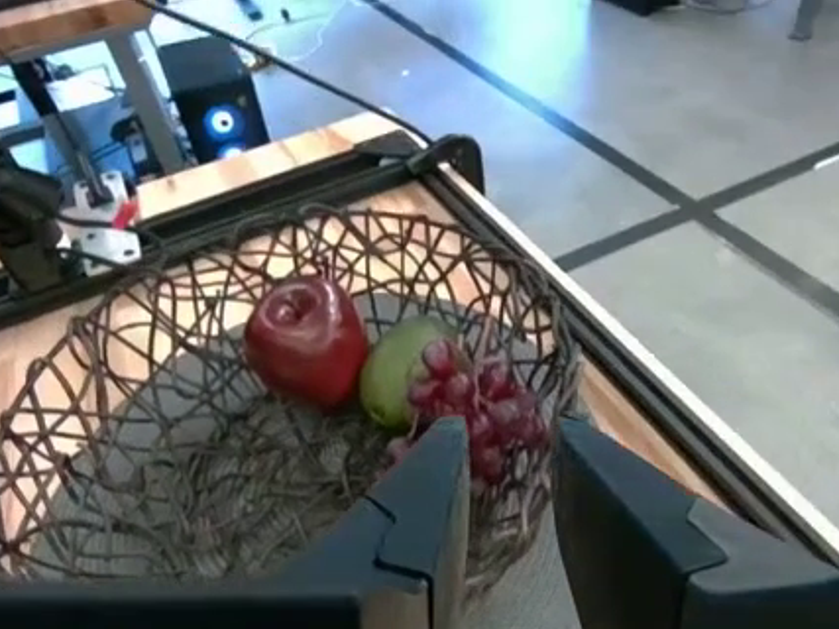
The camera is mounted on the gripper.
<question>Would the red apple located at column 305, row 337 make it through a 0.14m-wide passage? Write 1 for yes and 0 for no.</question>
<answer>1</answer>
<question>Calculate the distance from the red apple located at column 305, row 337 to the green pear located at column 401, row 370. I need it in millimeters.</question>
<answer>Around 63mm</answer>
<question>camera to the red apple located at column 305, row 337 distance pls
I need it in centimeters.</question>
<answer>Around 39.7cm</answer>
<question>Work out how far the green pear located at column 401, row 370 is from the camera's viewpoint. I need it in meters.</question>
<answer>Around 0.395m</answer>
